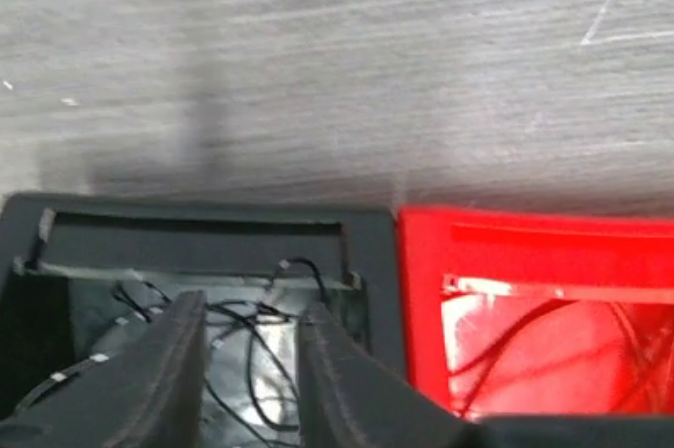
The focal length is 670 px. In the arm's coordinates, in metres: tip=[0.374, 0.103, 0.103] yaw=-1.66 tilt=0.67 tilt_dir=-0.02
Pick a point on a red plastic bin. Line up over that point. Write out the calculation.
Red plastic bin: pixel (539, 311)
Spot straight below the gripper: (258, 267)
Error right in the picture ~ 0.097 m
Error up in the picture ~ -0.026 m
Picture right, in the arm's axes = (cos(yaw), sin(yaw)) = (cos(-1.66), sin(-1.66)) = (-0.089, -0.996)
Picture up, in the arm's axes = (-sin(yaw), cos(yaw)) = (0.996, -0.089)
Move = error right * picture right + error up * picture up = 0.097 * (-0.089, -0.996) + (-0.026) * (0.996, -0.089) = (-0.035, -0.094) m
Goal = tip + move = (0.374, 0.103) + (-0.035, -0.094) = (0.339, 0.009) m
Length of the move = sqrt((-0.035)**2 + (-0.094)**2) = 0.100 m
Already lined up (within 0.02 m)? 0.100 >= 0.02, so no
